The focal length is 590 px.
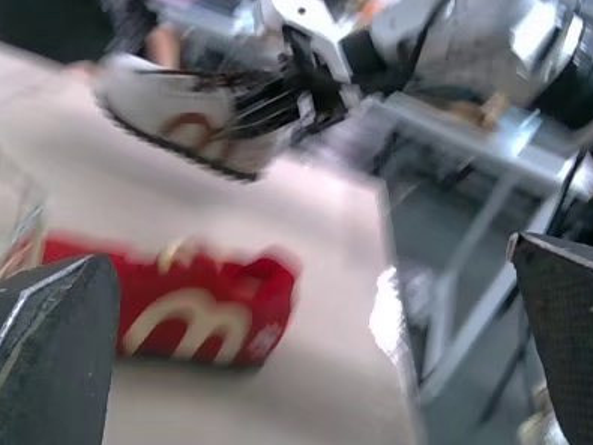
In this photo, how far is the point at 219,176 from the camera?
0.521 metres

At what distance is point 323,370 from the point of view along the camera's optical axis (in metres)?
0.361

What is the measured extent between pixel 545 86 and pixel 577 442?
0.329 meters

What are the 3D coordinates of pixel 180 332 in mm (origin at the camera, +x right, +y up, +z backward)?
(-60, -57, -305)

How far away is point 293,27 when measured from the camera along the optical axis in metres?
0.417

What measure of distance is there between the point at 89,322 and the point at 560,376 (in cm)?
6.7

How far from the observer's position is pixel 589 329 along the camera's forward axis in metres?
0.080

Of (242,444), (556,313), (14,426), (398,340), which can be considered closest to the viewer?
(14,426)

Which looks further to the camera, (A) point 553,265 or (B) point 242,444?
(B) point 242,444

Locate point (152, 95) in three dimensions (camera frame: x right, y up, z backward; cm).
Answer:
(-11.4, 10.1, -46.5)

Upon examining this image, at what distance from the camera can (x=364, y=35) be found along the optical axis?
0.427 meters

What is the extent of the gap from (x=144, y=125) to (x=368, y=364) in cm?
25.6

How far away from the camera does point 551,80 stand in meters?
0.368

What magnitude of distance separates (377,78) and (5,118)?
300mm

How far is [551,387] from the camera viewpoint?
0.091m

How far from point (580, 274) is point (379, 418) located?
28.1 centimetres

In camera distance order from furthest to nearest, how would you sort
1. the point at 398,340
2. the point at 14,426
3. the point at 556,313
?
the point at 398,340, the point at 556,313, the point at 14,426

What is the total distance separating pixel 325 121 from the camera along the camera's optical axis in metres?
0.459

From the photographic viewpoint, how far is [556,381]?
89 millimetres

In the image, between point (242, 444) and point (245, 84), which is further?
point (245, 84)

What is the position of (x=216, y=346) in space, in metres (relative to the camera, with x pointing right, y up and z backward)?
(-0.043, -0.066, -0.315)

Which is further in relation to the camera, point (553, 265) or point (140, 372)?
point (140, 372)

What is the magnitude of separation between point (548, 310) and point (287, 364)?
0.274 m
